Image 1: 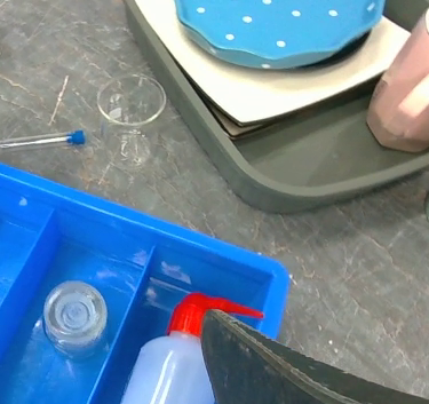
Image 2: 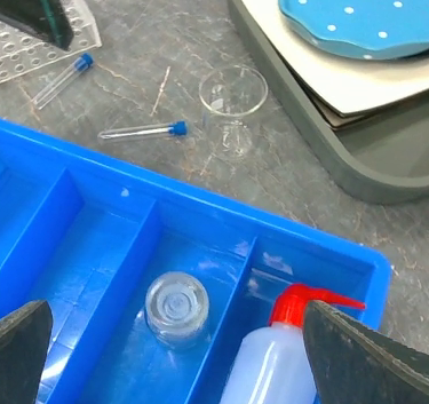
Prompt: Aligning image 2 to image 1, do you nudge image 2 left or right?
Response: left

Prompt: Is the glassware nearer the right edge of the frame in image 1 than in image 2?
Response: no

